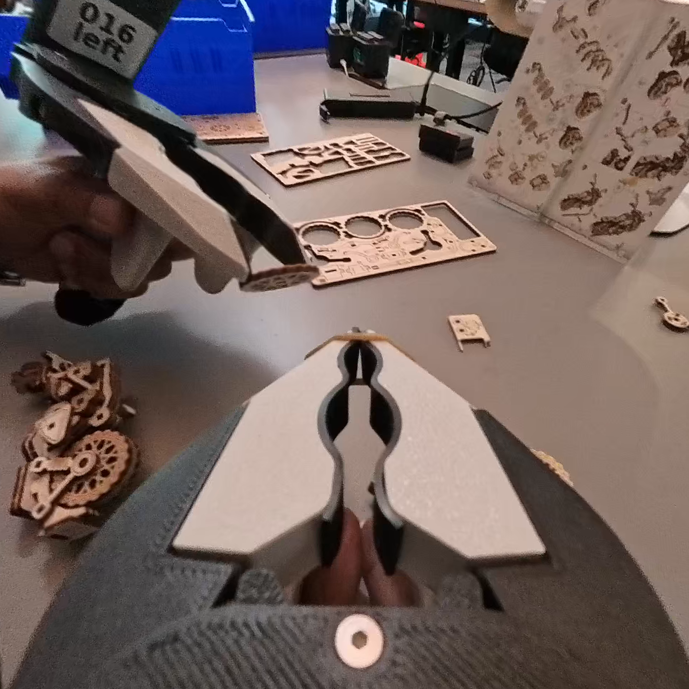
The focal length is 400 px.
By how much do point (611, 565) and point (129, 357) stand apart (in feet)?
0.843

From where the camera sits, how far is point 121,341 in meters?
0.257

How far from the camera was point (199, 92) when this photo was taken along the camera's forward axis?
1.753ft

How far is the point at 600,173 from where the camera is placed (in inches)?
13.35

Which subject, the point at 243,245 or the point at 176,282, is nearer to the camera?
the point at 243,245

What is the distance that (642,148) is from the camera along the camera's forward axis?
12.40 inches

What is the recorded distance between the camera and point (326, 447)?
8.3 centimetres

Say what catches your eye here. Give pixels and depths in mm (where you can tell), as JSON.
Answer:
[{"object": "thin rubber band", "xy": [359, 339]}, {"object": "gear", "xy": [279, 278], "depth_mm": 158}]

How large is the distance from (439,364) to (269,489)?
189 millimetres

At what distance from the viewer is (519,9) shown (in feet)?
1.255

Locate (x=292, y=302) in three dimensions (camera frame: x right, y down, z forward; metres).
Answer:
(-0.037, -0.029, 0.288)

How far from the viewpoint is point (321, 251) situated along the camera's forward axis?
0.330 meters

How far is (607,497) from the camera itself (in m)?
0.185

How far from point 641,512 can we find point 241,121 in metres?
0.586

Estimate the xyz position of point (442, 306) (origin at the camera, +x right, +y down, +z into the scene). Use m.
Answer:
(0.071, -0.027, 0.288)

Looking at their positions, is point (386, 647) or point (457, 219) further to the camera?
point (457, 219)

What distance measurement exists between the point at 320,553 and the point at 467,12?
2.528 metres

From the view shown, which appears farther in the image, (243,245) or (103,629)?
(243,245)
